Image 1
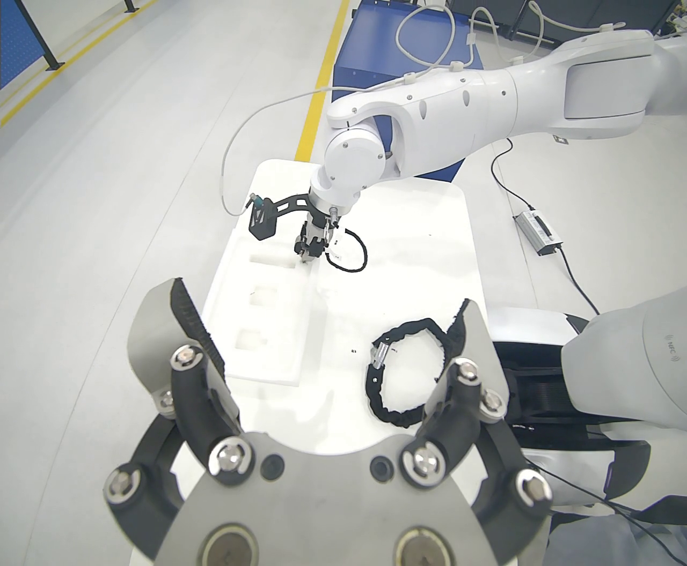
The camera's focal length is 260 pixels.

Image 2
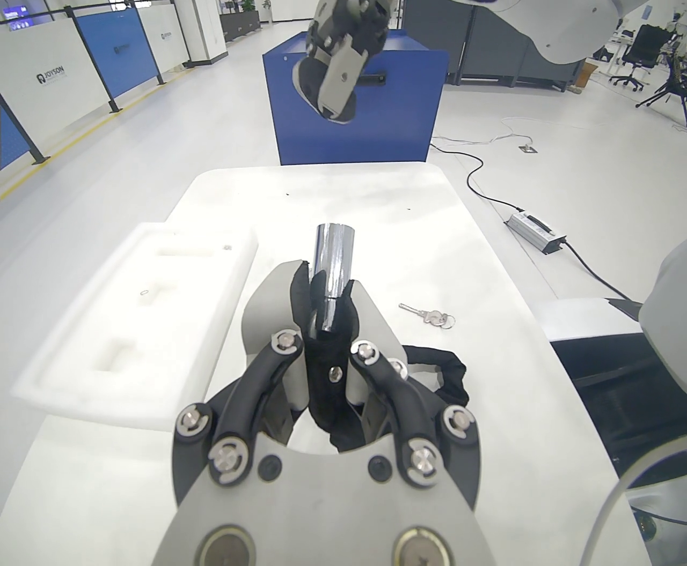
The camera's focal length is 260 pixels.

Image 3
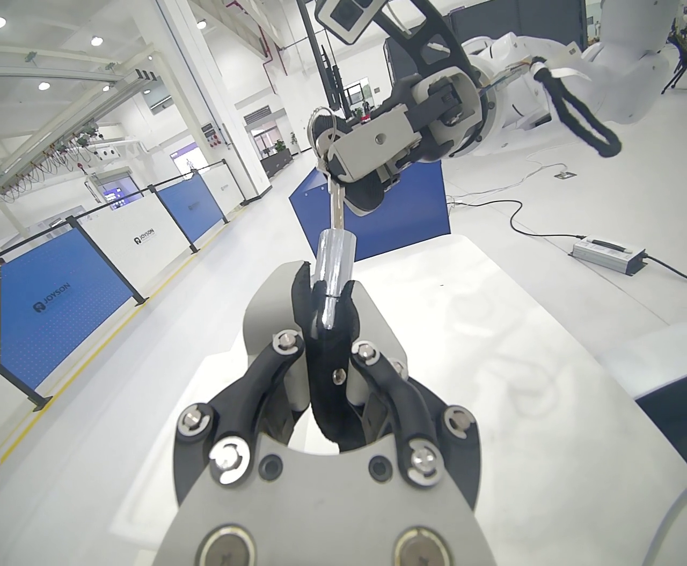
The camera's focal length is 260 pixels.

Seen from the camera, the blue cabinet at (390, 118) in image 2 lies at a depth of 0.60 meters.
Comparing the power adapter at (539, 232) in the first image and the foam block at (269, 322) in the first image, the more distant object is the power adapter.
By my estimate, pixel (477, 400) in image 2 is 0.26 meters from the camera.
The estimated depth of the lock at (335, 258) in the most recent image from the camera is 0.13 meters.
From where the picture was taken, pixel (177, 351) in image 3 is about 1.91 meters away.
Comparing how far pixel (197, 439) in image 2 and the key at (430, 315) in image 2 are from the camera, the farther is the key at (430, 315) in image 2.
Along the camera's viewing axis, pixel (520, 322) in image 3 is 0.37 meters out.
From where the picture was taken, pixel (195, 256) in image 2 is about 0.38 meters away.
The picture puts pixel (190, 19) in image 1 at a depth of 2.64 meters.
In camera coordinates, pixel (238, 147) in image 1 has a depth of 1.67 meters.
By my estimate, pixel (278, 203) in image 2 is 0.53 meters from the camera.
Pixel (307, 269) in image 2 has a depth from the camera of 0.13 meters.
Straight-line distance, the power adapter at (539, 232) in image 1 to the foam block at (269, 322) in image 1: 1.65 meters.
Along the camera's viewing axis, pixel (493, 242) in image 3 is 1.62 meters out.
